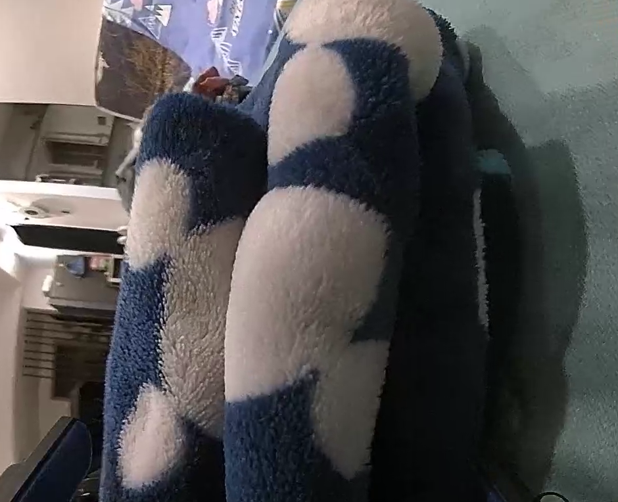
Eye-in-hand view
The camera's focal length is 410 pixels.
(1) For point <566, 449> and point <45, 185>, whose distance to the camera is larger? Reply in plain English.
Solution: From the camera's viewpoint, the farther of point <566, 449> and point <45, 185> is point <45, 185>.
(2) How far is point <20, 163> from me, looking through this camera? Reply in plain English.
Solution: From where the picture was taken, point <20, 163> is about 300.7 centimeters away.
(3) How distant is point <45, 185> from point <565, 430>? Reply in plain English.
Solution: A straight line from point <565, 430> to point <45, 185> would be 329.1 centimeters long.
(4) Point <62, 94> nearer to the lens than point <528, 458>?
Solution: No.
